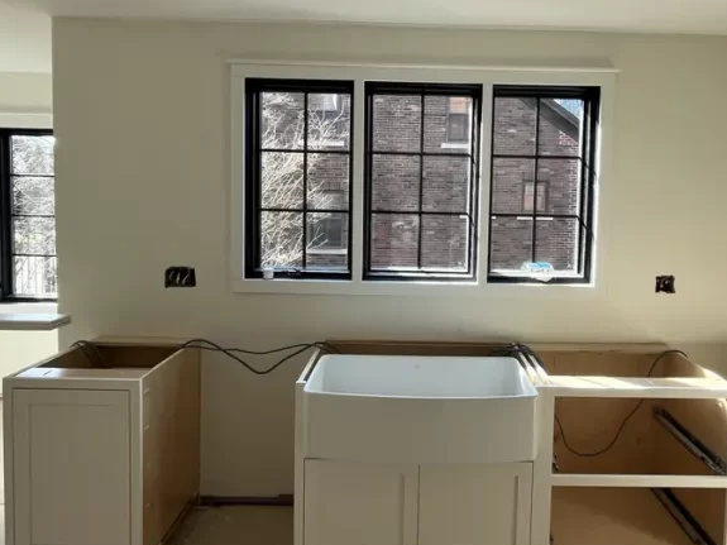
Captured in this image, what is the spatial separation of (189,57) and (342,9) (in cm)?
79

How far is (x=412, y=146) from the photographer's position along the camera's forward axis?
2626mm

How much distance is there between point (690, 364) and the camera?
7.41 ft

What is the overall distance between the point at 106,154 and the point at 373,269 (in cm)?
135

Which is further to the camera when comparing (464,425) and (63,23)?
(63,23)

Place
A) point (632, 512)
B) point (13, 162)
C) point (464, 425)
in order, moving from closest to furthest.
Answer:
1. point (464, 425)
2. point (632, 512)
3. point (13, 162)

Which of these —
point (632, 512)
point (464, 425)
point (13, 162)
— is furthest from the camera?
point (13, 162)

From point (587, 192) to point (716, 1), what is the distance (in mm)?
979

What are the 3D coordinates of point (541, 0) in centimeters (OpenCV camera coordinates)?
(71, -108, 199)

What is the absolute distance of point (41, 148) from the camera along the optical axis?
13.0 ft

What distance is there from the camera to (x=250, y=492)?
111 inches

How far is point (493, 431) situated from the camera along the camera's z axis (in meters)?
1.95

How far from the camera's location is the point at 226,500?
2.83m

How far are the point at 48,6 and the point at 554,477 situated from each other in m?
2.83

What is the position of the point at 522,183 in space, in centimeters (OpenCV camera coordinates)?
(80, -45, 260)

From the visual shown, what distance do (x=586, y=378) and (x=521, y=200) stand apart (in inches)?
36.4

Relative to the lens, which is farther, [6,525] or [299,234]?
[299,234]

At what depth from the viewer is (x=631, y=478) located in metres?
2.04

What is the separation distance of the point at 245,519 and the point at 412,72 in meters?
2.21

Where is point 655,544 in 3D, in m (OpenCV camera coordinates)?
(1.16, 1.06, 2.15)

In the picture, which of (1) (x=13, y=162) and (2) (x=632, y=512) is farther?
(1) (x=13, y=162)

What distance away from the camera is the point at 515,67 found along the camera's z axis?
94.6 inches

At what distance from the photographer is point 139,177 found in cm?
265
